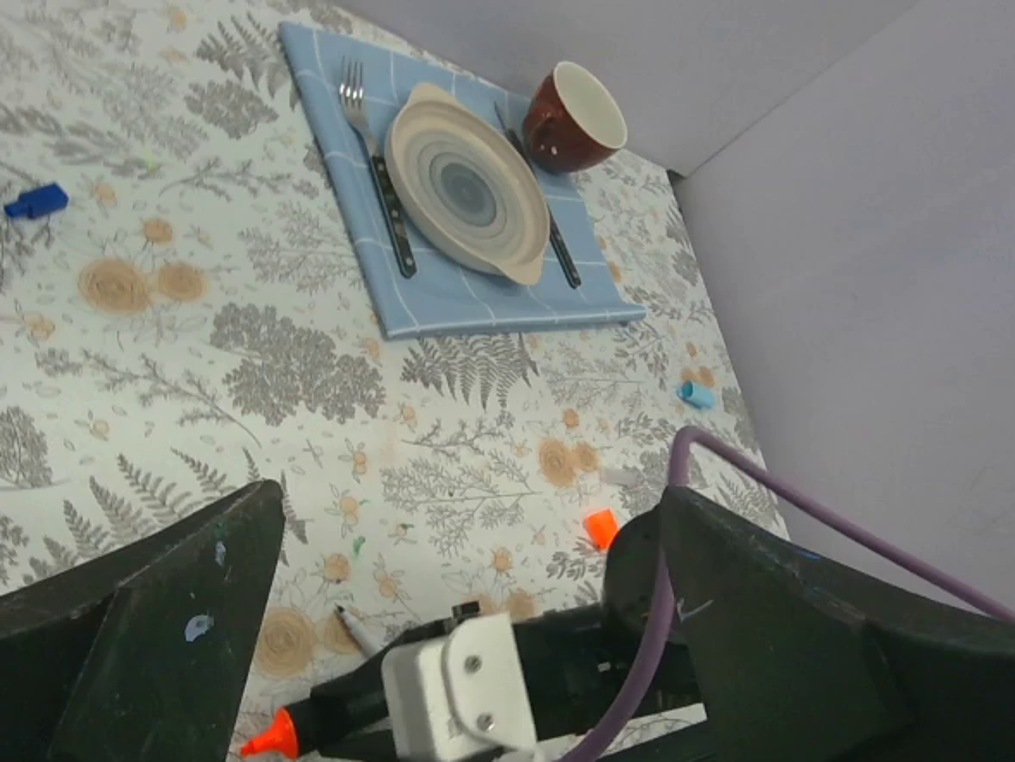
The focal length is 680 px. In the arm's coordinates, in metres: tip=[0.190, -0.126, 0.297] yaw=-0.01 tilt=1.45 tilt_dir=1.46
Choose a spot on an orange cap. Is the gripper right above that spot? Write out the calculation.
Orange cap: at (280, 740)
Going straight down, the gripper lands at: (119, 673)
Gap right in the image ≈ 0.076 m
Gap up in the image ≈ -0.027 m
Image right, in the arm's axes = (cos(yaw), sin(yaw)) = (cos(-0.01), sin(-0.01)) = (1.000, -0.010)
Image up, in the arm's axes = (-sin(yaw), cos(yaw)) = (0.010, 1.000)
Move = gap right × image right + gap up × image up = 0.076 × (1.000, -0.010) + (-0.027) × (0.010, 1.000) = (0.076, -0.028) m
Target = tip + move = (0.190, -0.126) + (0.076, -0.028) = (0.266, -0.154) m
Length of the move = √(0.076² + (-0.028)²) = 0.081 m
Lined up (within 0.02 m)? 0.081 ≥ 0.02, so no
